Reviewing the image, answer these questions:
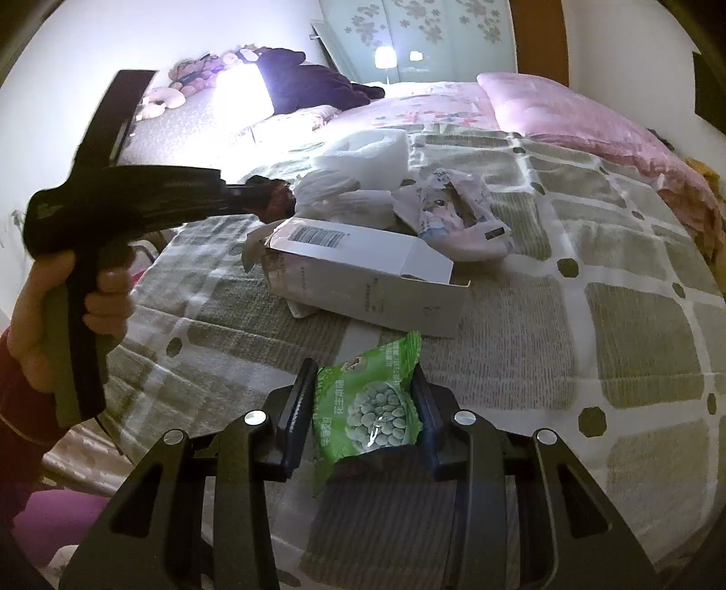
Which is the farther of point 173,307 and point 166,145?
point 166,145

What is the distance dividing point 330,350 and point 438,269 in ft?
0.22

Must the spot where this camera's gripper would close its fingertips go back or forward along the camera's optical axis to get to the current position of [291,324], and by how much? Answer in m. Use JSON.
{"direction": "forward", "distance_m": 0.028}

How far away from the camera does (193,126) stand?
0.88 meters

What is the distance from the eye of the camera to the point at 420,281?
118mm

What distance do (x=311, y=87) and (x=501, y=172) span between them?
1.41 meters

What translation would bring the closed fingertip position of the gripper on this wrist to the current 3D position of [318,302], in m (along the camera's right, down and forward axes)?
(-0.024, -0.034, 0.019)

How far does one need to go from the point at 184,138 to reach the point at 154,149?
0.481 ft

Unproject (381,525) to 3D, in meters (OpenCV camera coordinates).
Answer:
(0.008, 0.088, 0.082)

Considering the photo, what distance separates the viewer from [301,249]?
0.451 feet

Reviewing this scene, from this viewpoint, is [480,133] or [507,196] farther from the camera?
[480,133]

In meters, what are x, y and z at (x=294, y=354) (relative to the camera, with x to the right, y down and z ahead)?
(-0.035, 0.029, 0.144)

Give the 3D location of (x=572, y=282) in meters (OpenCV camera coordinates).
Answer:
(0.130, -0.010, 0.137)

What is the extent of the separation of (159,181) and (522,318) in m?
0.20

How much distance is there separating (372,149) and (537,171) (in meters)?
0.17

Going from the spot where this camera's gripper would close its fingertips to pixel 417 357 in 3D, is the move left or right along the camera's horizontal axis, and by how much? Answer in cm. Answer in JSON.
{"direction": "right", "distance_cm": 2.0}

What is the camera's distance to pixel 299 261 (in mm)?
138

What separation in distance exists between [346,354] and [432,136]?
0.31 m

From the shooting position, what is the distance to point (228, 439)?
0.06 metres

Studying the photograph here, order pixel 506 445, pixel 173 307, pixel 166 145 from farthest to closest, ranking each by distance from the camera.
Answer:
pixel 166 145
pixel 173 307
pixel 506 445

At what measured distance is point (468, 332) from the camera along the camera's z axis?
13.3 centimetres

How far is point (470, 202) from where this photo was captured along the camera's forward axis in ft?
0.51

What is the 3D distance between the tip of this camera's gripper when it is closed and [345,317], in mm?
37

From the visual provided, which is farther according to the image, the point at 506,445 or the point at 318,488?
the point at 318,488

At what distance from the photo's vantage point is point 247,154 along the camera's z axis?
0.93m

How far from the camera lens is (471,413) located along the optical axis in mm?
76

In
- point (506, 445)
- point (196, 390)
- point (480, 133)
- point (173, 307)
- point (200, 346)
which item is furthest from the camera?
point (480, 133)
